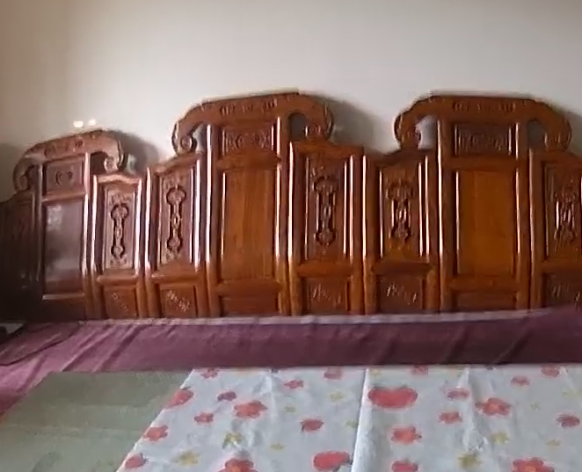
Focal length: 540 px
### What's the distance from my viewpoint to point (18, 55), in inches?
It's 74.4 in away.

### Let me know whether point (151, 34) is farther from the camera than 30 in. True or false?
true

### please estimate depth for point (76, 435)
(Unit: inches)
About 31.8 in.

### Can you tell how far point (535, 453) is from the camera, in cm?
Maybe 61.7 cm.

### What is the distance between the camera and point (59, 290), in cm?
Looks like 184.1 cm.

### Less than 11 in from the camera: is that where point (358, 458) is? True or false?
false

